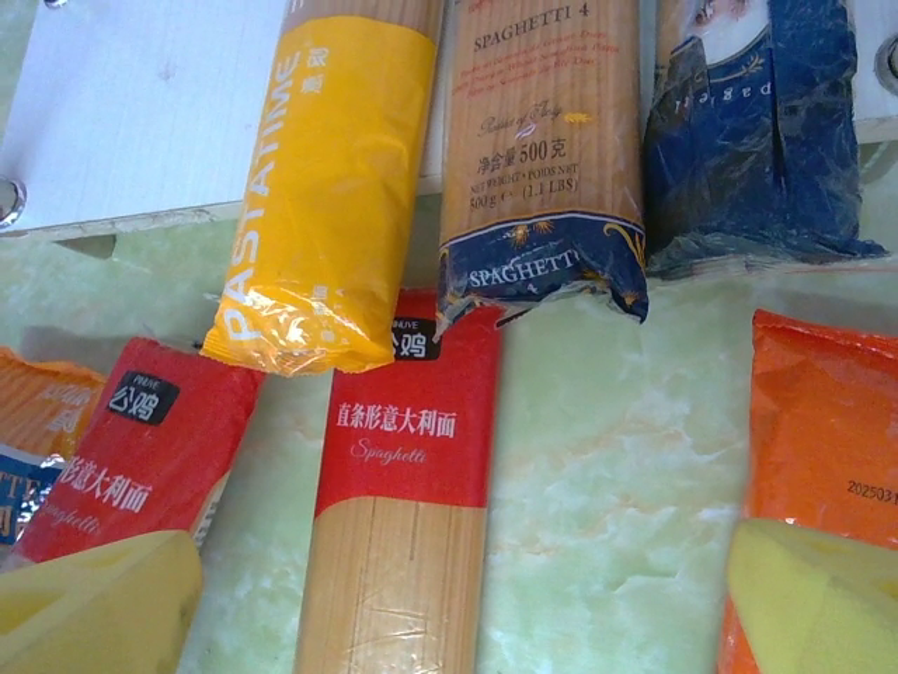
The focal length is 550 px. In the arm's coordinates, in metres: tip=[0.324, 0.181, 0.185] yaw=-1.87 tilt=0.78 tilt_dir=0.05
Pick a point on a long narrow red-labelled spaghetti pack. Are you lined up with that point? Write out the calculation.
Long narrow red-labelled spaghetti pack: pixel (148, 471)
Where the gripper would land if lowered vertically: (585, 518)
Gap right in the image ≈ -0.188 m
Gap up in the image ≈ 0.025 m
Image right, in the arm's axes = (cos(yaw), sin(yaw)) = (cos(-1.87), sin(-1.87)) = (-0.295, -0.956)
Image up, in the arm's axes = (-sin(yaw), cos(yaw)) = (0.956, -0.295)
Move = gap right * image right + gap up * image up = -0.188 * (-0.295, -0.956) + 0.025 * (0.956, -0.295) = (0.079, 0.172) m
New position = tip + move = (0.324, 0.181) + (0.079, 0.172) = (0.403, 0.353) m
Distance to move = sqrt(0.079^2 + 0.172^2) = 0.189 m
Lined up (within 0.02 m)? 0.189 >= 0.02, so no
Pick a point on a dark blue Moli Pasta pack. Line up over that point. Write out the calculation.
Dark blue Moli Pasta pack: pixel (752, 176)
Where the gripper would land if lowered vertically: (585, 518)
Gap right in the image ≈ 0.070 m
Gap up in the image ≈ 0.098 m
Image right, in the arm's axes = (cos(yaw), sin(yaw)) = (cos(-1.87), sin(-1.87)) = (-0.295, -0.956)
Image up, in the arm's axes = (-sin(yaw), cos(yaw)) = (0.956, -0.295)
Move = gap right * image right + gap up * image up = 0.070 * (-0.295, -0.956) + 0.098 * (0.956, -0.295) = (0.073, -0.096) m
New position = tip + move = (0.324, 0.181) + (0.073, -0.096) = (0.397, 0.085) m
Distance to move = sqrt(0.073^2 + (-0.096)^2) = 0.121 m
Lined up to begin with (within 0.02 m)? 0.121 >= 0.02, so no
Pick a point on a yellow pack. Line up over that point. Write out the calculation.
Yellow pack: pixel (306, 308)
Where the gripper would land if lowered vertically: (585, 518)
Gap right in the image ≈ -0.084 m
Gap up in the image ≈ 0.080 m
Image right, in the arm's axes = (cos(yaw), sin(yaw)) = (cos(-1.87), sin(-1.87)) = (-0.295, -0.956)
Image up, in the arm's axes = (-sin(yaw), cos(yaw)) = (0.956, -0.295)
Move = gap right * image right + gap up * image up = -0.084 * (-0.295, -0.956) + 0.080 * (0.956, -0.295) = (0.101, 0.057) m
New position = tip + move = (0.324, 0.181) + (0.101, 0.057) = (0.425, 0.238) m
Distance to move = sqrt(0.101^2 + 0.057^2) = 0.116 m
Lined up to begin with (within 0.02 m)? 0.116 >= 0.02, so no
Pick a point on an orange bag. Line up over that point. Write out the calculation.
Orange bag: pixel (824, 382)
Where the gripper would land if lowered vertically: (585, 518)
Gap right in the image ≈ 0.094 m
Gap up in the image ≈ 0.047 m
Image right, in the arm's axes = (cos(yaw), sin(yaw)) = (cos(-1.87), sin(-1.87)) = (-0.295, -0.956)
Image up, in the arm's axes = (-sin(yaw), cos(yaw)) = (0.956, -0.295)
Move = gap right * image right + gap up * image up = 0.094 * (-0.295, -0.956) + 0.047 * (0.956, -0.295) = (0.017, -0.104) m
New position = tip + move = (0.324, 0.181) + (0.017, -0.104) = (0.341, 0.077) m
Distance to move = sqrt(0.017^2 + (-0.104)^2) = 0.105 m
Lined up to begin with (within 0.02 m)? 0.105 >= 0.02, so no
